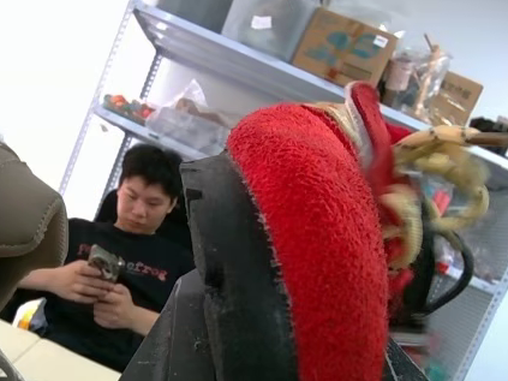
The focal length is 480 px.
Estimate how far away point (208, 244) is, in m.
0.064
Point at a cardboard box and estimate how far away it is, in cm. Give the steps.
Pixel: (341, 49)
Edge pixels: (331, 80), (357, 22)
Size in the image = √((357 − 331)² + (80 − 22)²) = 64 px
Real size ≈ 19.1 cm
Distance from the camera = focal length × real size / size in the image = 480 × 19.1 / 64 = 143.2 cm
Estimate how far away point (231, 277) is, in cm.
6.1
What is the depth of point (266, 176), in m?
0.064
